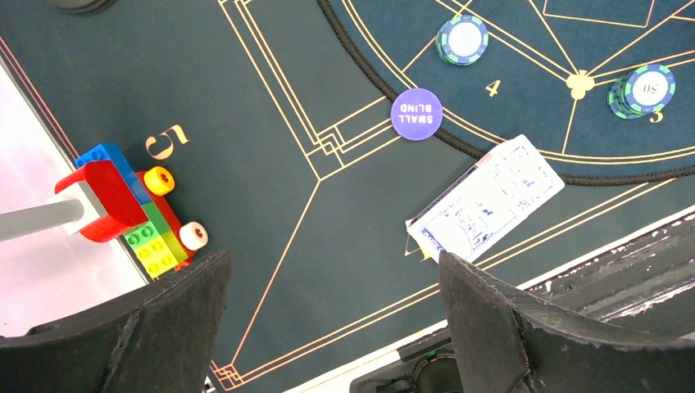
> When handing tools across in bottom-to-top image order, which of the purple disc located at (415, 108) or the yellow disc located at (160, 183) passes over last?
The purple disc.
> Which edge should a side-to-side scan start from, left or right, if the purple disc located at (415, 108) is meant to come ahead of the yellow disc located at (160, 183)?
Right.
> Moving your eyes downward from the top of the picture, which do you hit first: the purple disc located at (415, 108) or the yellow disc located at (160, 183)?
The purple disc.
